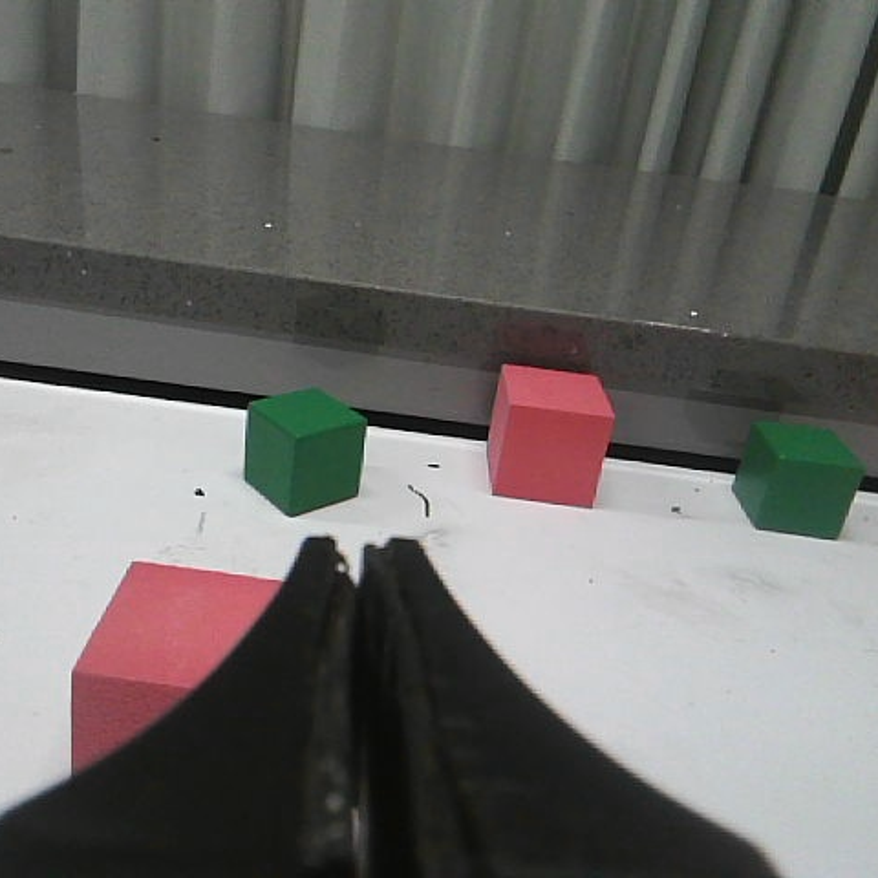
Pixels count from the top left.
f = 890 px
Vertical direction only, in the image: which way is the pink cube @ x=160, y=648 from the green cube @ x=306, y=452, up or down?
A: down
B: up
A
Is the green cube @ x=306, y=452 on the right-hand or left-hand side of the pink cube @ x=160, y=648 in this picture?
A: right
B: left
A
Is the green cube @ x=306, y=452 narrow enough to fit between gripper fingers opened all the way to 50 millimeters?
A: No
B: Yes
A
If the gripper picked up the pink cube @ x=160, y=648, would it bring it closer to the camera or farther from the camera to place it at the green cube @ x=306, y=452?
A: farther
B: closer
A
